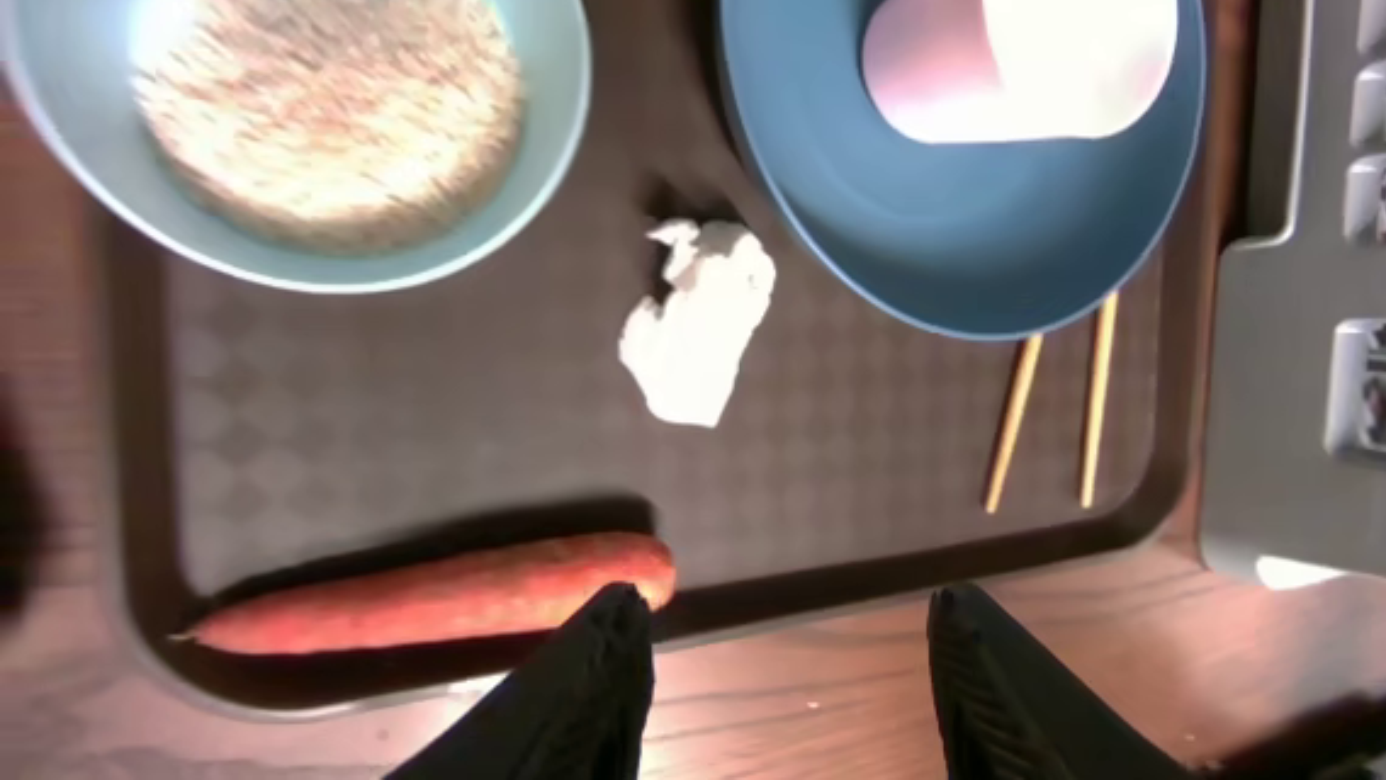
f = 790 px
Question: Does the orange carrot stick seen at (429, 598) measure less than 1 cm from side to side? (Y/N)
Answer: N.

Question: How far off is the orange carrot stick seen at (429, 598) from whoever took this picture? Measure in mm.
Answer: 229 mm.

